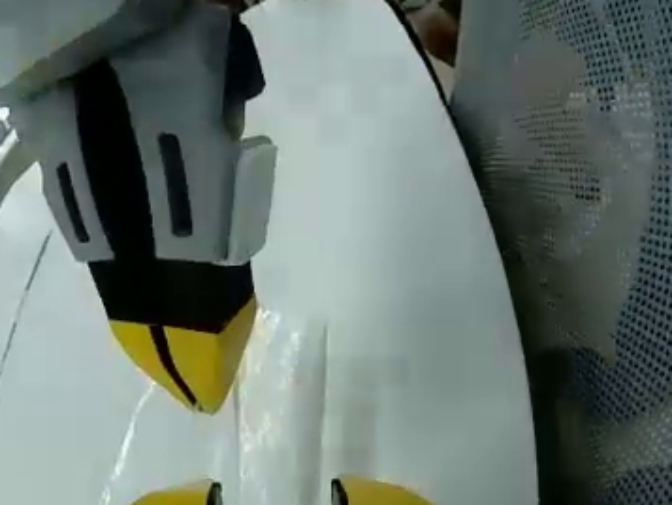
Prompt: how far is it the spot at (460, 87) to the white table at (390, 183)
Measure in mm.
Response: 91 mm

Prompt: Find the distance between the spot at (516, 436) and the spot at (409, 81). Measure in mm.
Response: 287 mm

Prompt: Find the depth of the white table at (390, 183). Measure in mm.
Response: 268 mm

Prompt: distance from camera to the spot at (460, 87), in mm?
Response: 261 mm

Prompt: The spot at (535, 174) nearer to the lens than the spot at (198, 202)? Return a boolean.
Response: false

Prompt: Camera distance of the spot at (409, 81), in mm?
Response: 326 mm

